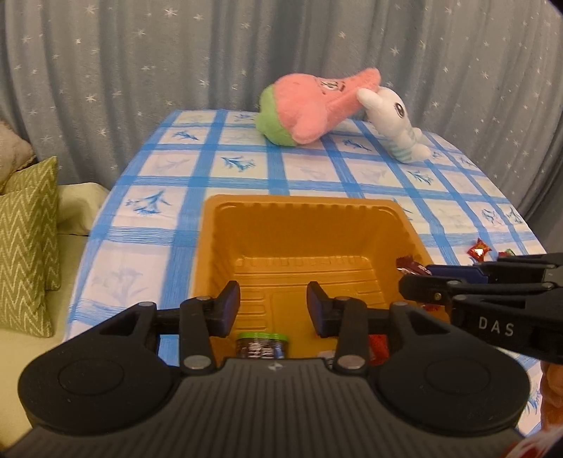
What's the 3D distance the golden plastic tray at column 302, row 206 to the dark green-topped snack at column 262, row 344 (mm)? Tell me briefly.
About 137 mm apart.

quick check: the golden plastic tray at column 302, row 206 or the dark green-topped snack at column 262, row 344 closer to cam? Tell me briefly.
the dark green-topped snack

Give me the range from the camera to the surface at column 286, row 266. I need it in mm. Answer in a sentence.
I'd say 282 mm.

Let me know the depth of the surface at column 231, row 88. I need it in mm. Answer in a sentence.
The camera is 624 mm from the surface at column 231, row 88.

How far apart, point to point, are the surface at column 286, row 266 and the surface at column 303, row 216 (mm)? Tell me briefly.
About 58 mm apart.

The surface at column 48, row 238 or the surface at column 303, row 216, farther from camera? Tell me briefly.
The surface at column 48, row 238.

